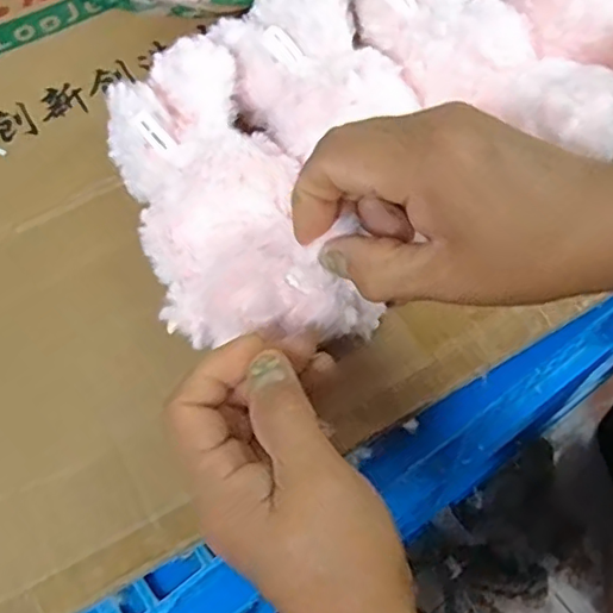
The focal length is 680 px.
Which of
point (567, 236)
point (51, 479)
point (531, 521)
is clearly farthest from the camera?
point (531, 521)

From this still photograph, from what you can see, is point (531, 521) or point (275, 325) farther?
point (531, 521)

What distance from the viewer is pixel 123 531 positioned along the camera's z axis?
340 mm

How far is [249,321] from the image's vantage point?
319 mm

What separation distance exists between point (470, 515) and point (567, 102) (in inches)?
23.33

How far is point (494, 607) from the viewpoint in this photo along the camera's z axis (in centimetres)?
80.9

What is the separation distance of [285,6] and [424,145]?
234 mm

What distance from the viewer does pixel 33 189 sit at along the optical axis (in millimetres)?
441

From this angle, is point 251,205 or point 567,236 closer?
point 567,236

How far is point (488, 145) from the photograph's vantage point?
237 mm

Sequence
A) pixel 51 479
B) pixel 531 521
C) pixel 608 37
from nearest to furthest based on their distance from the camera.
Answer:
pixel 51 479, pixel 608 37, pixel 531 521

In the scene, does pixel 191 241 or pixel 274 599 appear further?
pixel 191 241

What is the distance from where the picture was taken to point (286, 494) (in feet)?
0.819

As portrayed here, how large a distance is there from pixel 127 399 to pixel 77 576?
9.2 centimetres

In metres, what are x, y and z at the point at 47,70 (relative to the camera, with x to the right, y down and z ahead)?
(-0.189, -0.171, 0.487)

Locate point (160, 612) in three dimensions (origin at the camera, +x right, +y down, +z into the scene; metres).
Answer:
(-0.075, 0.156, 0.348)

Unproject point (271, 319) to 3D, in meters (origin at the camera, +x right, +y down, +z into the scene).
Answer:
(-0.016, 0.006, 0.320)

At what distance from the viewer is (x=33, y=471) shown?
0.355 m

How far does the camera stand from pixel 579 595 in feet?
2.648

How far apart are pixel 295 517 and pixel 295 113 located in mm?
233

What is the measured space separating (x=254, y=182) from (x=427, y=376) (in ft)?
0.466

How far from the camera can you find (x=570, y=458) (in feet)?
2.724

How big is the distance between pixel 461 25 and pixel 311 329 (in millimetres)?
207
